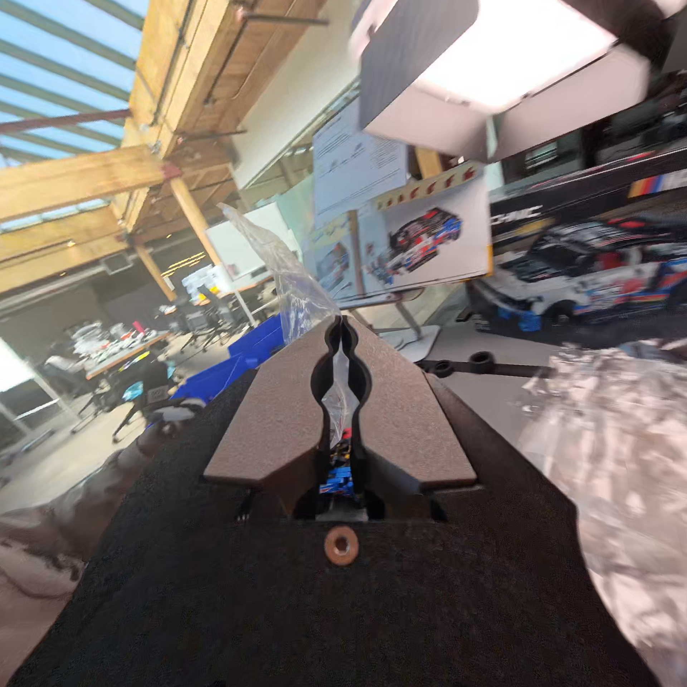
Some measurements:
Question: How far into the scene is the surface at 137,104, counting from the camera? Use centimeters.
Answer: The camera is 459 centimeters from the surface at 137,104.

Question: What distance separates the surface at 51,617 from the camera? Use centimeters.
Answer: Around 33 centimeters.

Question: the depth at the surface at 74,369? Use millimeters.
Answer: 3240 millimeters or so.

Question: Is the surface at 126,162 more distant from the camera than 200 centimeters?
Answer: yep

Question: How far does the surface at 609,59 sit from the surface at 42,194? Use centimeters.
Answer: Roughly 632 centimeters in a straight line.

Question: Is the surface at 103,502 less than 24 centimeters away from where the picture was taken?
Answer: nope

